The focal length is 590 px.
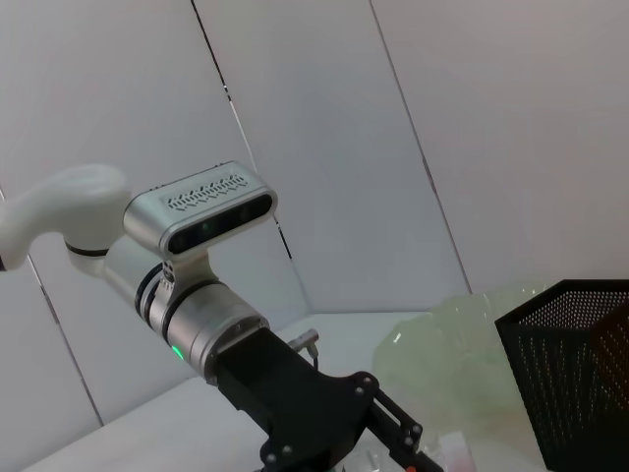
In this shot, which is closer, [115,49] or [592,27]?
[592,27]

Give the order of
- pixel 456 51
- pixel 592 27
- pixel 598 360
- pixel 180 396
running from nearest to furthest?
pixel 598 360 → pixel 592 27 → pixel 456 51 → pixel 180 396

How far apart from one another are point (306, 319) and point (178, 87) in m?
0.464

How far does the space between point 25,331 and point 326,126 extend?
21.15 inches

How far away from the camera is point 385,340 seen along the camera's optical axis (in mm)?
613

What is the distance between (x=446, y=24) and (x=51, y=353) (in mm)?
718

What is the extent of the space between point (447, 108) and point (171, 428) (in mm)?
531

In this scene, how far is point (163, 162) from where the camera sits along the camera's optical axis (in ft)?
3.282

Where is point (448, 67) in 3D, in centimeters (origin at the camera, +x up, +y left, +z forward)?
(19.5, -14.6, 68.7)

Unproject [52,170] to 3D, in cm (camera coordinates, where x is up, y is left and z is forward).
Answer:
(10.2, 40.9, 91.5)

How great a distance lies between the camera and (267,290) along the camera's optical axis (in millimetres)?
1083

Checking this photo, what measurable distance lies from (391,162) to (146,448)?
0.482 meters

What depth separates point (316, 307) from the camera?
1096 millimetres

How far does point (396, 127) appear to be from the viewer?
782 millimetres

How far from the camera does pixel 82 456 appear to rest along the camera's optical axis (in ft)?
2.617

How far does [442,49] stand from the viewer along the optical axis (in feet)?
2.244

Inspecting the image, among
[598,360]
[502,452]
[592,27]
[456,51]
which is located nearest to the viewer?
[598,360]

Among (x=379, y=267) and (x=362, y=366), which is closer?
(x=362, y=366)

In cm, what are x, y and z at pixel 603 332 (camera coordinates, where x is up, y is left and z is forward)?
(-5.4, -15.9, 33.8)

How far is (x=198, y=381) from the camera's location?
0.950 meters

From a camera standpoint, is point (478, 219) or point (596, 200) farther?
point (478, 219)

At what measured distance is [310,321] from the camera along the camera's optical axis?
1067 mm

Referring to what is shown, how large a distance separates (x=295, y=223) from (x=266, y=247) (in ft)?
0.255
